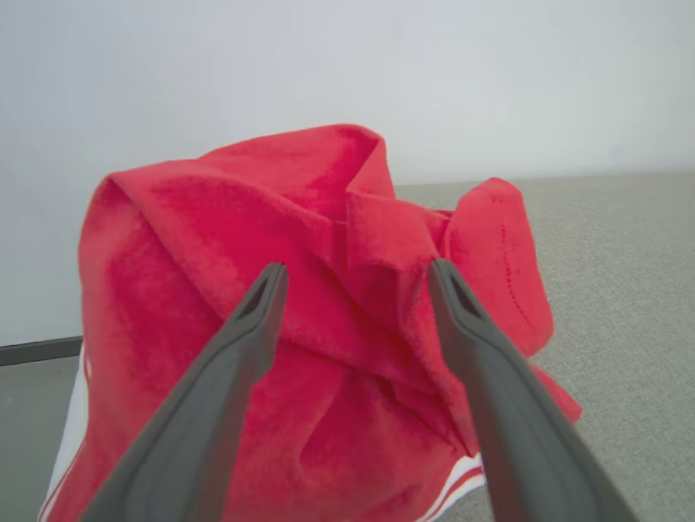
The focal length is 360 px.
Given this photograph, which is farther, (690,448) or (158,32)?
(158,32)

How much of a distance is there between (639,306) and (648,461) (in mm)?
135

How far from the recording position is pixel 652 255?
35.1 cm

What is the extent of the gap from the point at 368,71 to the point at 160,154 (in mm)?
230

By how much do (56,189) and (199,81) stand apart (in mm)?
209

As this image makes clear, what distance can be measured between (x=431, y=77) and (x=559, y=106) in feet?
0.58

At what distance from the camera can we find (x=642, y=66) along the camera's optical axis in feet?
1.32

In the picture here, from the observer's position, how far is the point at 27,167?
0.35 metres

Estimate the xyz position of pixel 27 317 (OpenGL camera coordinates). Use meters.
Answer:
(-0.467, -0.083, -0.499)

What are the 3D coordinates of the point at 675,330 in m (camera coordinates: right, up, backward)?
(0.267, -0.056, -0.289)

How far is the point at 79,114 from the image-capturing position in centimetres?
31.9

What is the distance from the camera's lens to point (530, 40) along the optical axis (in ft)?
1.16

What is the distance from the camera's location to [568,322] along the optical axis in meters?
0.28

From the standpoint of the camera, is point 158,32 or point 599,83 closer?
point 158,32

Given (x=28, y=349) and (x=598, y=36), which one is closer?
(x=598, y=36)

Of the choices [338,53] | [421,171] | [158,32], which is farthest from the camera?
[421,171]

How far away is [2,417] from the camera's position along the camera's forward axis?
42.7 cm

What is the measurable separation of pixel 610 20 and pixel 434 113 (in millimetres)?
192

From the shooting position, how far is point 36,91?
0.29 meters

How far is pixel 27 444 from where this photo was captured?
41.5 cm

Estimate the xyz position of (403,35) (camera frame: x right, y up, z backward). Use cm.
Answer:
(5.2, 20.7, -32.6)

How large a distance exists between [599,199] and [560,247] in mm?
121

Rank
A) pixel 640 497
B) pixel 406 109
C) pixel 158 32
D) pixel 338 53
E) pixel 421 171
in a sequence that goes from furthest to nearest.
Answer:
1. pixel 421 171
2. pixel 406 109
3. pixel 338 53
4. pixel 158 32
5. pixel 640 497
